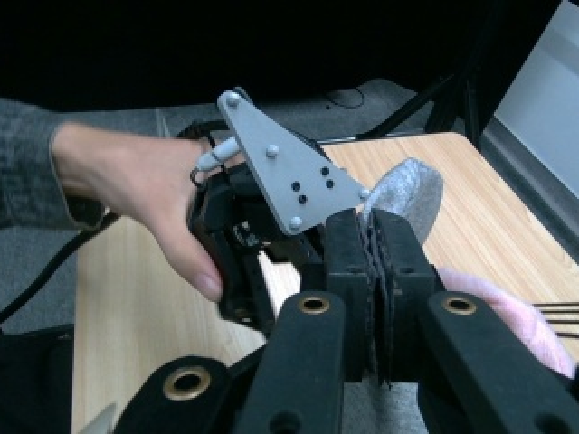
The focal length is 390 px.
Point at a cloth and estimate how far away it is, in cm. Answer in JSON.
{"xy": [518, 313], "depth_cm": 21.7}
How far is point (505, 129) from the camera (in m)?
1.708
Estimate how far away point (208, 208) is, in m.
0.209
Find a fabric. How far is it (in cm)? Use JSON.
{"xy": [4, 190], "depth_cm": 23.6}
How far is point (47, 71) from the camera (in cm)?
121.7
